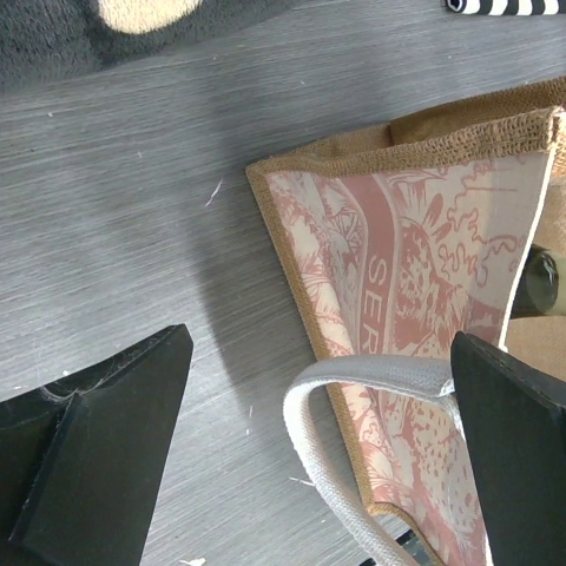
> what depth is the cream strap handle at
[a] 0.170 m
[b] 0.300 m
[a] 0.170 m
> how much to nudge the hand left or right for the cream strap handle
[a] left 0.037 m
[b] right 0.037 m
[b] right 0.037 m
